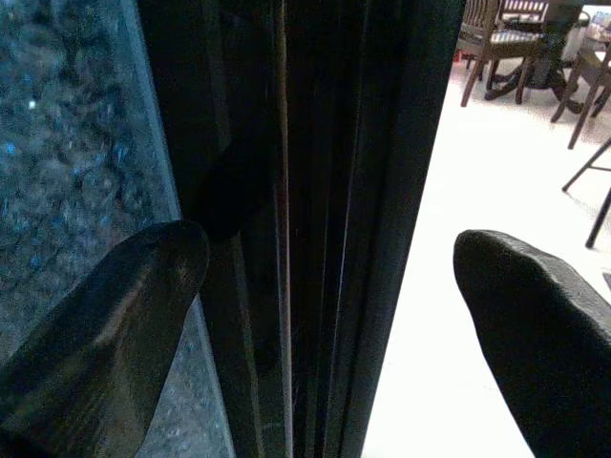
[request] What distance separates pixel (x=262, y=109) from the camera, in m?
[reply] 0.089
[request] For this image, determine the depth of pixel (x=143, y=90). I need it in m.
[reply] 0.088
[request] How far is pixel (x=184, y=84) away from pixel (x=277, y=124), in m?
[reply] 0.022
